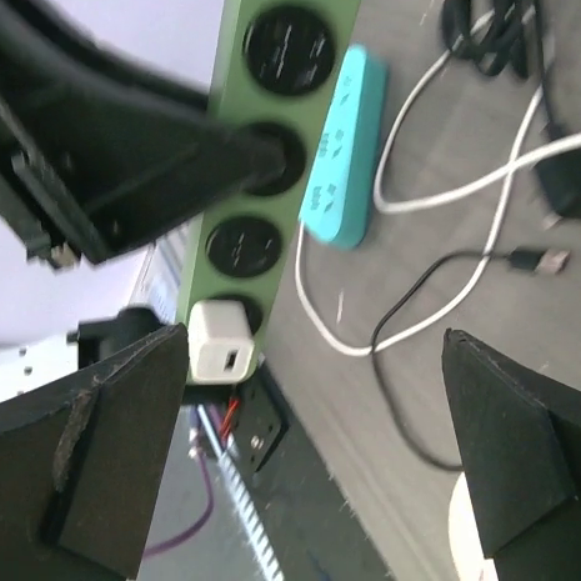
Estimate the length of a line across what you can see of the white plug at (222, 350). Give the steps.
True span ~ 4.0 cm
Edges: (222, 300), (222, 384)
Apparent span = 384 - 300 = 84 px
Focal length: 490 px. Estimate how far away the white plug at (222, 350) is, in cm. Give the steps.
Distance from the camera = focal length * true span / apparent span = 490 * 4.0 / 84 = 23.3 cm
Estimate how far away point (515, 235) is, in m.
0.283
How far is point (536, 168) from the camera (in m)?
0.251
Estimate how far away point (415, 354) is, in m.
0.328
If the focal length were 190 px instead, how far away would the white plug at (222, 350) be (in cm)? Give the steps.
Distance from the camera = focal length * true span / apparent span = 190 * 4.0 / 84 = 9.0 cm
